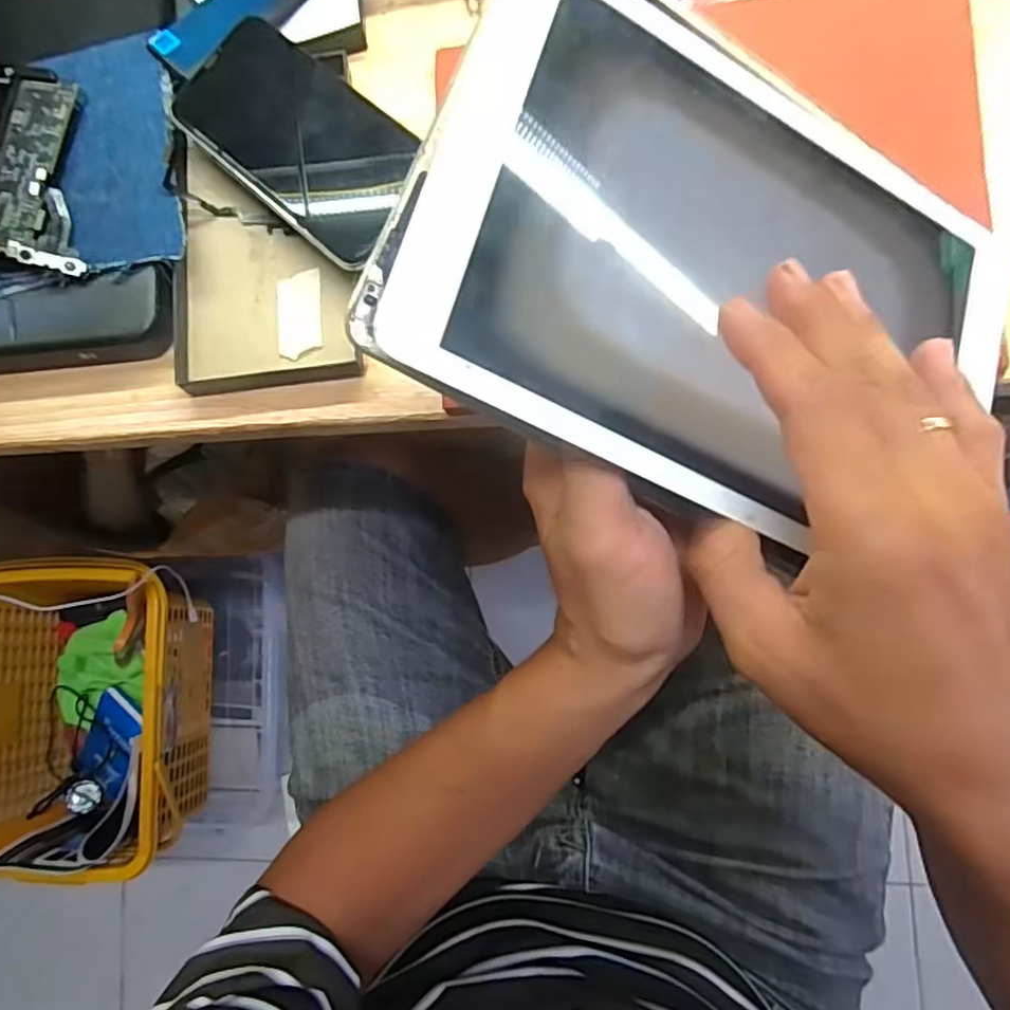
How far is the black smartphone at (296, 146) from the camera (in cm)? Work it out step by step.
Edges: (180, 86), (377, 242)
Physical size parallel to the image plane ≈ 12.6 cm
Size in the image = √((377 - 180)² + (242 - 86)²) = 251 px
Focal length ≈ 640 px
Depth = focal length · physical size / size in the image = 640 · 12.6 / 251 = 32.1 cm
